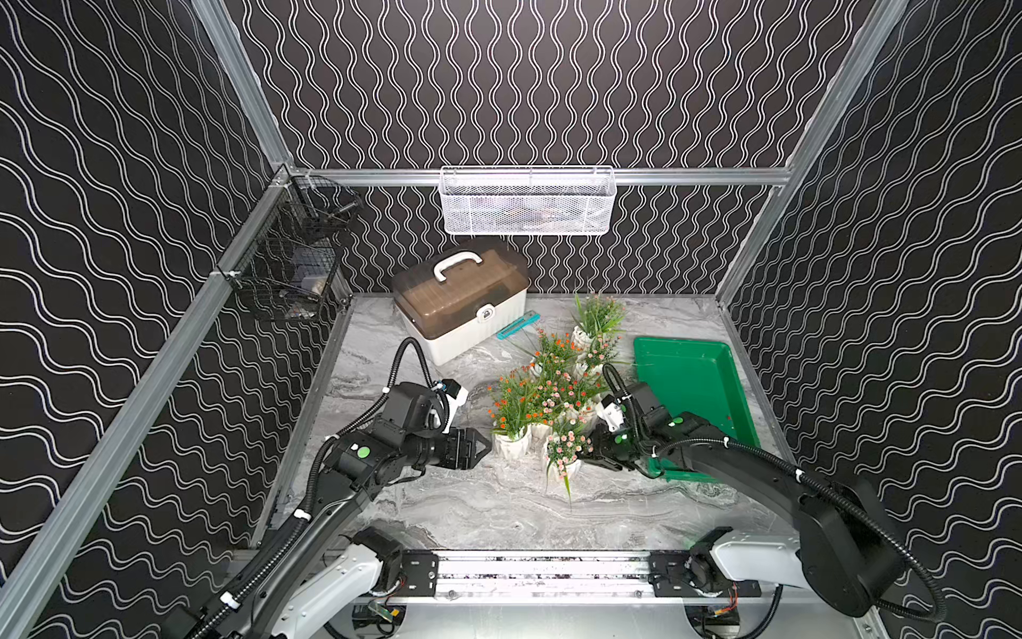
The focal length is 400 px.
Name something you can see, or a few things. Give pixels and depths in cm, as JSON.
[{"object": "green grass potted plant", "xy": [599, 313], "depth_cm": 102.0}, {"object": "orange flower potted plant", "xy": [513, 413], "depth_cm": 80.5}, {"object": "white box brown lid", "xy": [447, 302], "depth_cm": 92.2}, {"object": "aluminium base rail", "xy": [409, 575], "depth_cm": 74.9}, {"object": "teal utility knife", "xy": [529, 318], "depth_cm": 114.7}, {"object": "red flower potted plant", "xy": [556, 351], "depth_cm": 91.5}]
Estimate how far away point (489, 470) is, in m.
0.891
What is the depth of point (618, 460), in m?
0.754
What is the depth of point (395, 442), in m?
0.562
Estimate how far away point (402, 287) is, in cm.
97.0
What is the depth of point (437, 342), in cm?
95.7
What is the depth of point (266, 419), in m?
0.877
